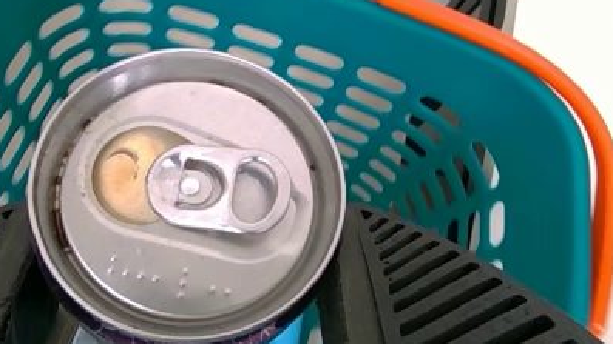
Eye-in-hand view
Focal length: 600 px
Would the purple can make it through a 8 cm-wide passage? Return a boolean. -> true
Which is at less depth: the purple can or the basket? Answer in a sentence. -> The purple can is the nearer one.
